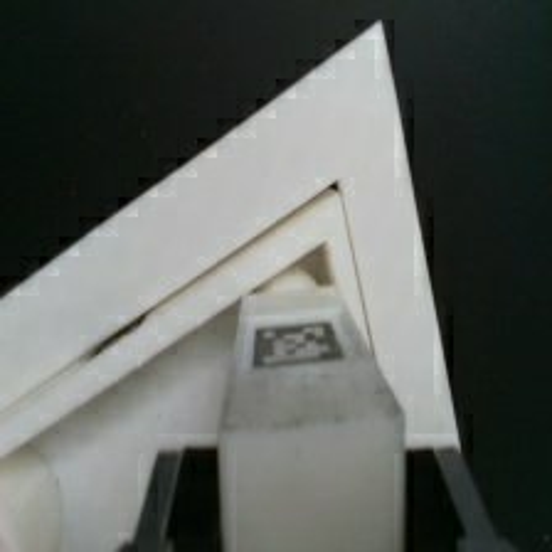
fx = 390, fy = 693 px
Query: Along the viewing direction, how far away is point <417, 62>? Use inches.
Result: Around 5.5 inches.
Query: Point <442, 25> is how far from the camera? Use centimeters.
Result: It's roughly 13.7 centimeters from the lens.
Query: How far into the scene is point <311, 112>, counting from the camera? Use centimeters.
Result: It's 11.6 centimeters away.
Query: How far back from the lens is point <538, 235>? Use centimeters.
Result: The camera is 14.6 centimeters from point <538, 235>.
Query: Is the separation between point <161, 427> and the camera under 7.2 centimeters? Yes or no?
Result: no
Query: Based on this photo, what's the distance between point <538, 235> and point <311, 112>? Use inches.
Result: Somewhere around 3.7 inches.
